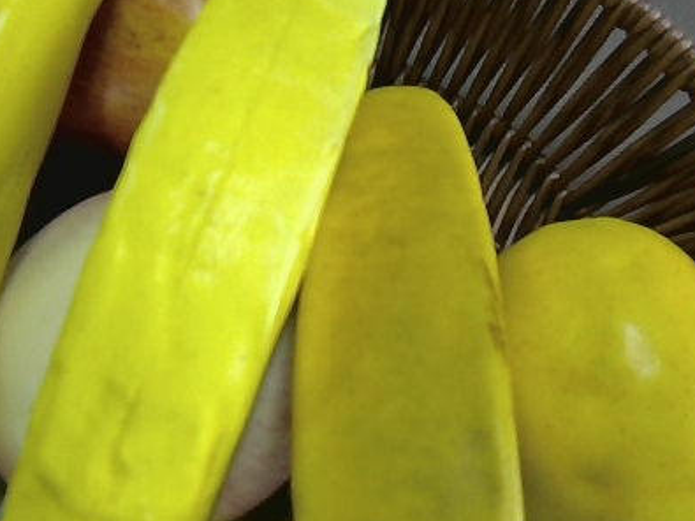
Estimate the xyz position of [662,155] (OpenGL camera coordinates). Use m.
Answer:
(0.081, 0.027, -0.206)

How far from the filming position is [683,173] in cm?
20.4

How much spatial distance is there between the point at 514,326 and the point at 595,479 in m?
0.03

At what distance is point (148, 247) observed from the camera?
0.12m

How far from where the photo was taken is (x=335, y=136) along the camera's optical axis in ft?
0.46

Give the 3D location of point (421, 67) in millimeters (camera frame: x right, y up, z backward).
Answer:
(21, 54, -226)

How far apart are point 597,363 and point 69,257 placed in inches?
4.12

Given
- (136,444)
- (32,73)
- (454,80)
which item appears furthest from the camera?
(454,80)

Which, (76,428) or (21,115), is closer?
(76,428)

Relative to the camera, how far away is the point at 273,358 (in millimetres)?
137

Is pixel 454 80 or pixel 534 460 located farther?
pixel 454 80

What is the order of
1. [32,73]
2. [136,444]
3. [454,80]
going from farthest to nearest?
[454,80], [32,73], [136,444]

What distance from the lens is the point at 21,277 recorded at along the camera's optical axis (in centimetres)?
16.1

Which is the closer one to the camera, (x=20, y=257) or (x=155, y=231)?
(x=155, y=231)

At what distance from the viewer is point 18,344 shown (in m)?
0.16

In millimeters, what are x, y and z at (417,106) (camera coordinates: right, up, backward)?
(13, 29, -150)

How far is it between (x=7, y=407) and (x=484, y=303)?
9.2 centimetres

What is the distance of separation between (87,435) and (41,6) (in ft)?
0.26

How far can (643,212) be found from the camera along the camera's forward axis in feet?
0.70

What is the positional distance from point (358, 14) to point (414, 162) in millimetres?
32

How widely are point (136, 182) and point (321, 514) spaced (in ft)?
0.19

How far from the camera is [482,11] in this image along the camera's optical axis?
0.691 feet

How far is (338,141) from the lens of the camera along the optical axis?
0.14m
